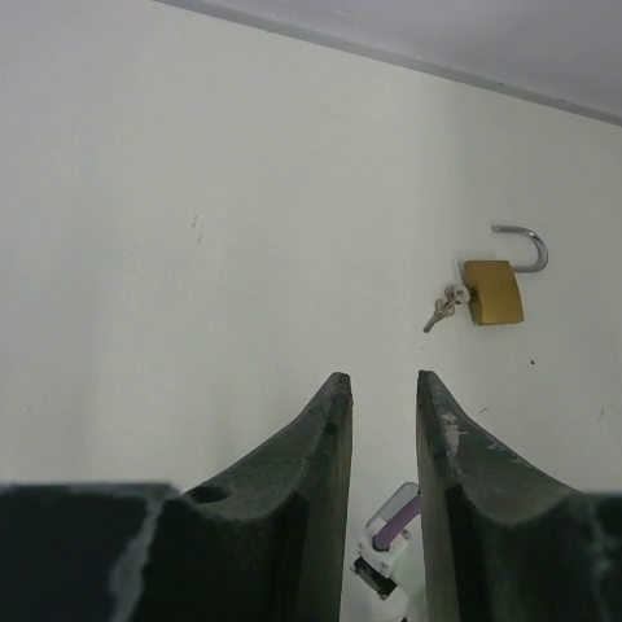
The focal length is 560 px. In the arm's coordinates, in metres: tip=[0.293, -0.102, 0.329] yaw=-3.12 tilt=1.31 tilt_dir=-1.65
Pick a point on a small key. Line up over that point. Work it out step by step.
Small key: at (445, 307)
Spot straight below the gripper: (242, 495)
Offset right in the image: about 0.176 m
Offset up in the image: about 0.179 m
Image right, in the arm's axes = (cos(yaw), sin(yaw)) = (cos(-3.12), sin(-3.12)) = (-1.000, -0.022)
Image up, in the arm's axes = (-sin(yaw), cos(yaw)) = (0.022, -1.000)
Move = offset right * image right + offset up * image up = 0.176 * (-1.000, -0.022) + 0.179 * (0.022, -1.000) = (-0.172, -0.183) m
Target = tip + move = (0.293, -0.102) + (-0.172, -0.183) = (0.121, -0.285) m
Distance to move = sqrt((-0.172)^2 + (-0.183)^2) = 0.251 m
Lined up before the move (within 0.02 m)? 0.251 >= 0.02, so no
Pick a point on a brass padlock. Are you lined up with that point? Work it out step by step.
Brass padlock: at (490, 284)
Spot straight below the gripper: (242, 495)
Offset right in the image: about 0.220 m
Offset up in the image: about 0.205 m
Image right, in the arm's axes = (cos(yaw), sin(yaw)) = (cos(-3.12), sin(-3.12)) = (-1.000, -0.022)
Image up, in the arm's axes = (-sin(yaw), cos(yaw)) = (0.022, -1.000)
Move = offset right * image right + offset up * image up = 0.220 * (-1.000, -0.022) + 0.205 * (0.022, -1.000) = (-0.215, -0.210) m
Target = tip + move = (0.293, -0.102) + (-0.215, -0.210) = (0.078, -0.312) m
Distance to move = sqrt((-0.215)^2 + (-0.210)^2) = 0.301 m
Lined up (within 0.02 m)? 0.301 >= 0.02, so no
